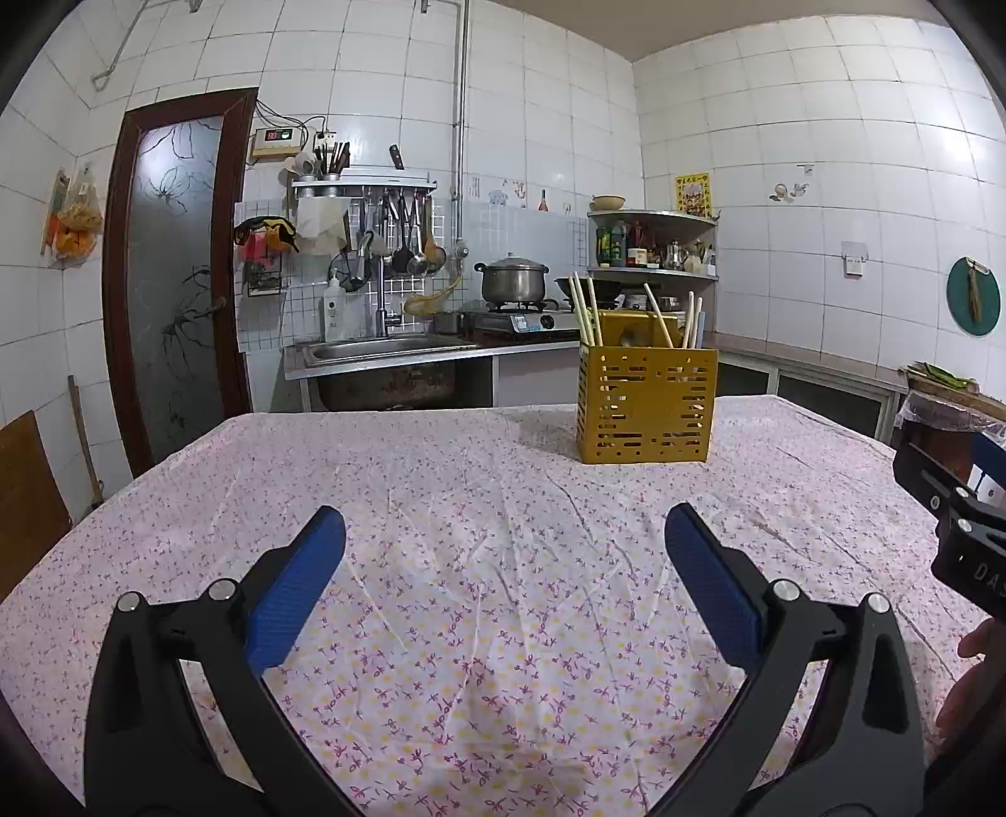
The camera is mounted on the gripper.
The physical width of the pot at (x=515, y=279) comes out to 24 cm.
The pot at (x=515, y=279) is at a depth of 140 cm.
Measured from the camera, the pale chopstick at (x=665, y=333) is 44 cm away.
